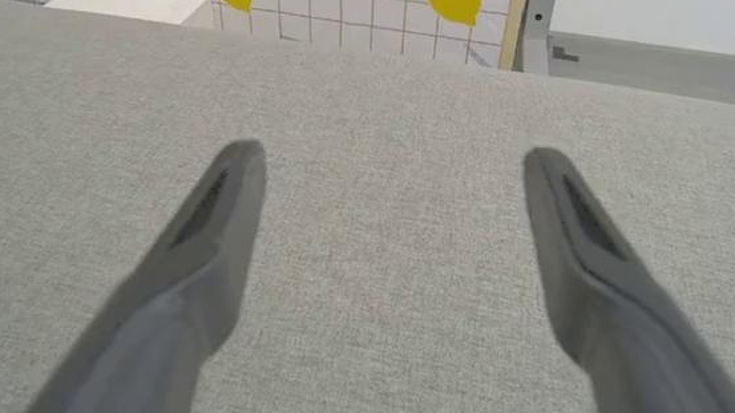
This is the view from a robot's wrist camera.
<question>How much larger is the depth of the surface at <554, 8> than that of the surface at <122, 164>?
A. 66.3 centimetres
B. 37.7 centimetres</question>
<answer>A</answer>
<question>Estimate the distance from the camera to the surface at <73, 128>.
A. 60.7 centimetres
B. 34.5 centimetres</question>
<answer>B</answer>
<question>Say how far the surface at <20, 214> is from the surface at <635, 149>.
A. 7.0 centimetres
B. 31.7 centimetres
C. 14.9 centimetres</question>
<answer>B</answer>
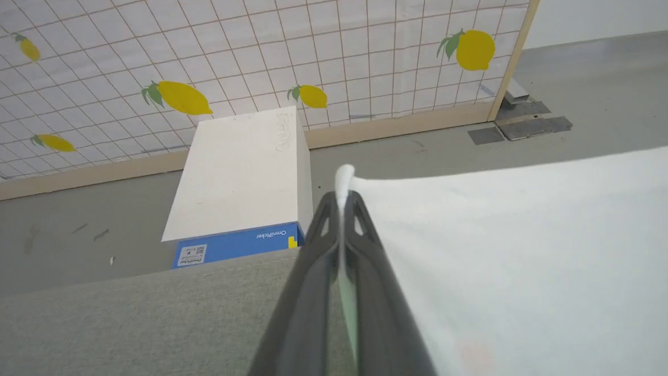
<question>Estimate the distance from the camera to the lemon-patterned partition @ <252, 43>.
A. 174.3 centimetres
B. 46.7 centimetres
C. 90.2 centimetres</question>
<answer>B</answer>
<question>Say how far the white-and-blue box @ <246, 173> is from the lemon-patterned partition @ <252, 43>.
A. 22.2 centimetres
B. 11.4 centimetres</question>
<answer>A</answer>
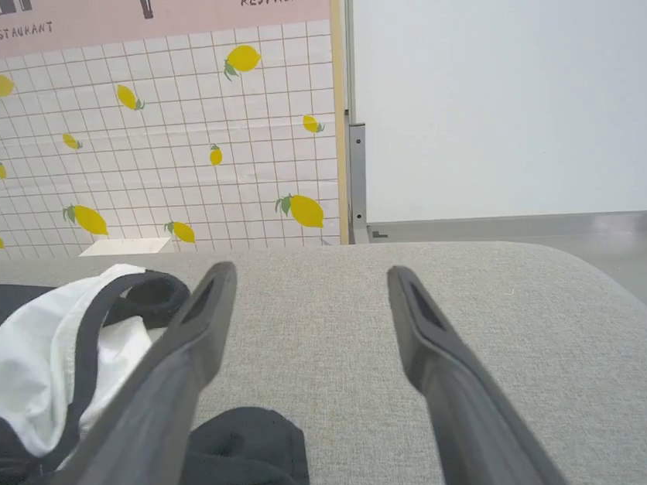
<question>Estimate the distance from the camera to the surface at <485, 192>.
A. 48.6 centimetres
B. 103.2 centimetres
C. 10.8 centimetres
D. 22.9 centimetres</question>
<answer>B</answer>
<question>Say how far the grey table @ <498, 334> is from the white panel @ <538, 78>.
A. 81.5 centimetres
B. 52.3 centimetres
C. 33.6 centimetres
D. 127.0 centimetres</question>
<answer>A</answer>
